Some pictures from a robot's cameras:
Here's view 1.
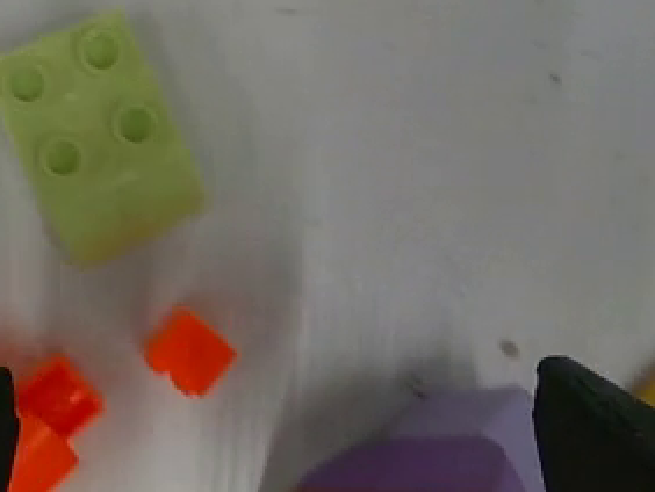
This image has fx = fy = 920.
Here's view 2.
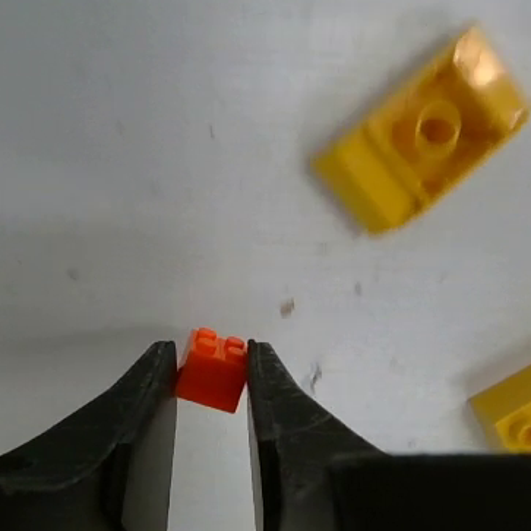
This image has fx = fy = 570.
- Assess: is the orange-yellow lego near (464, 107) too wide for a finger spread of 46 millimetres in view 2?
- nope
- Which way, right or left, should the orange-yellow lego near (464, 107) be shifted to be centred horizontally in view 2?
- left
